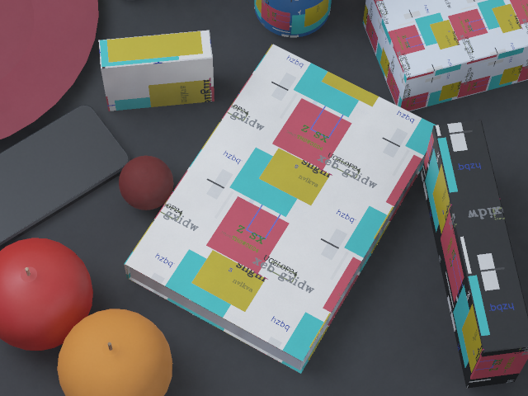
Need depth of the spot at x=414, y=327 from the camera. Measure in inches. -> Roughly 41.0 inches
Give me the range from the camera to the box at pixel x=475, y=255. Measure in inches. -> Roughly 38.5 inches
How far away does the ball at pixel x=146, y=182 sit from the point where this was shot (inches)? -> Roughly 41.2 inches
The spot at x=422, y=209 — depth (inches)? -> Roughly 42.7 inches
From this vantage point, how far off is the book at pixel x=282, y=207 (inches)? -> Roughly 41.4 inches
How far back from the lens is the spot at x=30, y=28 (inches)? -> Roughly 45.2 inches
